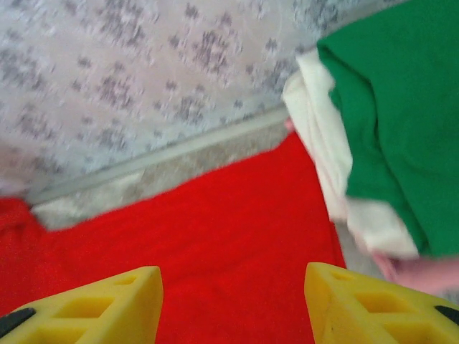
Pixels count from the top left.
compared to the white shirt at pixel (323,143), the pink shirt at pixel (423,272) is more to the right in this shot.
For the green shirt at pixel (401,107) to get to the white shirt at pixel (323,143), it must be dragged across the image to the left.
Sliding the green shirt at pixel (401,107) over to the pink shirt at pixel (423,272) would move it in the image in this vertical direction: down.
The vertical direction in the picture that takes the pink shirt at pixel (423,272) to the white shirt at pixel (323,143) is up.
